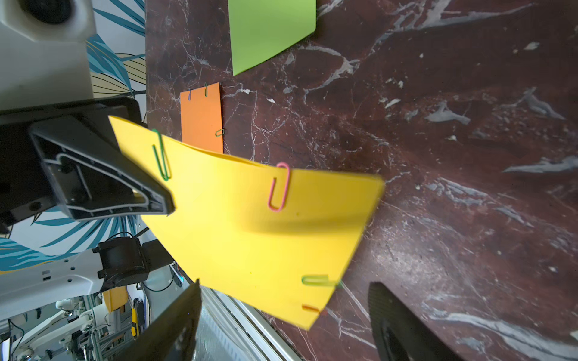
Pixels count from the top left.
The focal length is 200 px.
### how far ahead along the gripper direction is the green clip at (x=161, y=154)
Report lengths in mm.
40 mm in the pointing direction.

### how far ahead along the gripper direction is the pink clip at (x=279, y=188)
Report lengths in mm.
22 mm in the pointing direction.

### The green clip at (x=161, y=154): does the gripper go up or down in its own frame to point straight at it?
You'd move up.

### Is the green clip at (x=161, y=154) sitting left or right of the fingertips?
I'd say left.

